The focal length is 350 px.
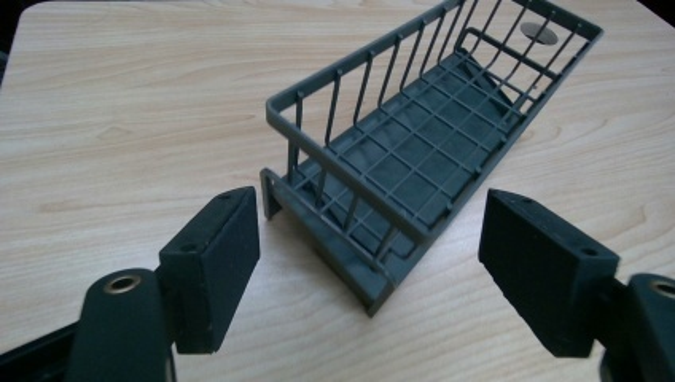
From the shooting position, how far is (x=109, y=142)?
0.249 meters

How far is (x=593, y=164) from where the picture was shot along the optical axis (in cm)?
31.4

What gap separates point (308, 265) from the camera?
222 mm

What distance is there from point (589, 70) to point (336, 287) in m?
0.403

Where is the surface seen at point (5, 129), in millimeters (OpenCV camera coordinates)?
(-235, -44, 243)

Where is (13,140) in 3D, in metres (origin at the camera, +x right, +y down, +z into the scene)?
(-0.226, -0.035, 0.239)

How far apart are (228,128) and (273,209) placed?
0.088 meters

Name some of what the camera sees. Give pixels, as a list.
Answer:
- basket (414, 150)

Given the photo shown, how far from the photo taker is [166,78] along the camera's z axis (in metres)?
0.293

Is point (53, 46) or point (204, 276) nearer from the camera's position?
point (204, 276)

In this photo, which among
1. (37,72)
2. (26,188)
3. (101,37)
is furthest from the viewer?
(101,37)

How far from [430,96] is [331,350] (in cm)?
21.7

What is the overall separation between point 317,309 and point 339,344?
0.078 ft

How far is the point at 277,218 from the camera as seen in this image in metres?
0.236

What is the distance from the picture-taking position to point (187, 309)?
67 mm

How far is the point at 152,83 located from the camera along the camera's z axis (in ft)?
0.944

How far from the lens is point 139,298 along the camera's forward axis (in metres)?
0.058

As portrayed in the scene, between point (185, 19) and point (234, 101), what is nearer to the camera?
point (234, 101)
